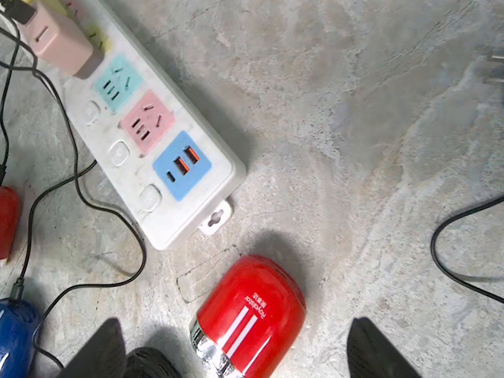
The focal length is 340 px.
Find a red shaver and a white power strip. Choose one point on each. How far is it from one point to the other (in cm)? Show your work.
Red shaver: at (245, 326), depth ≈ 20.4 cm
White power strip: at (171, 167), depth ≈ 23.7 cm
Offset across the image ≈ 9.9 cm
Depth offset = 23.7 - 20.4 = 3.3 cm
Distance = √(offset across the image² + depth offset²) = √(9.9² + 3.3²) = 10.4 cm
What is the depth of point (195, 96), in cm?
27.6
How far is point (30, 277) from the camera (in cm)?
29.0
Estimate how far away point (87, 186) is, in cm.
28.9
